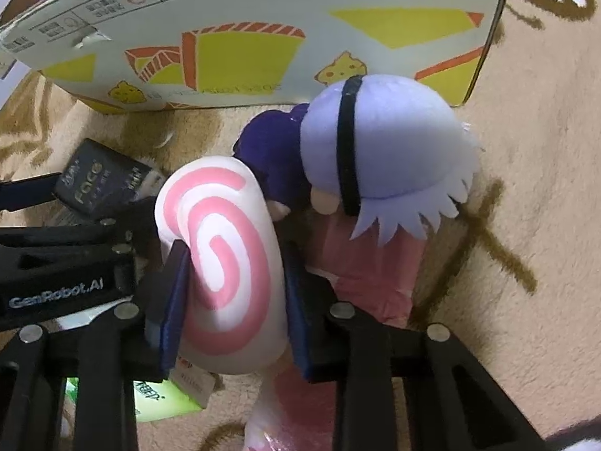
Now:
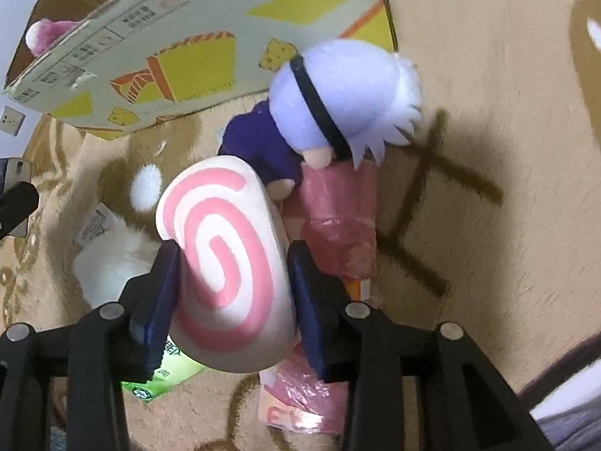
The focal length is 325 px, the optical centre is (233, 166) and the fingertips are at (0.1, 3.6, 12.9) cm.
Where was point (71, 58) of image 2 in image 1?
[84, 10]
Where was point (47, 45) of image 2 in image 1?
out of view
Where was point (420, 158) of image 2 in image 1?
[469, 228]
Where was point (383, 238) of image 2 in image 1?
[414, 308]
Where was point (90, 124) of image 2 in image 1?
[85, 92]
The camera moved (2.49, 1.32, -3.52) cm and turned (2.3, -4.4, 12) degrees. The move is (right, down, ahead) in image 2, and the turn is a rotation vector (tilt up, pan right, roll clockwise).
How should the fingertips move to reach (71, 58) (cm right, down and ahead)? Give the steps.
Match in image 1: (84, 10)
Lens distortion: too large to triangulate
Estimated depth: about 15.5 cm
Right of the camera: about -8.9 cm
Down from the camera: about -6.0 cm
From the fingertips = (right, down, depth) - fingertips = (-8.9, -6.0, 15.5) - (0.1, 3.6, 12.9) = (-9.0, -9.6, 2.6) cm
Would the fingertips close on that exact spot? no
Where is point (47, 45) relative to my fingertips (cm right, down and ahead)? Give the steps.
Match in image 1: out of view, so can't triangulate
Estimated depth: about 18.1 cm
Right of the camera: about -12.5 cm
Down from the camera: about -8.2 cm
From the fingertips = (right, down, depth) - fingertips = (-12.5, -8.2, 18.1) - (0.1, 3.6, 12.9) = (-12.6, -11.8, 5.2) cm
Would the fingertips close on that exact spot? no
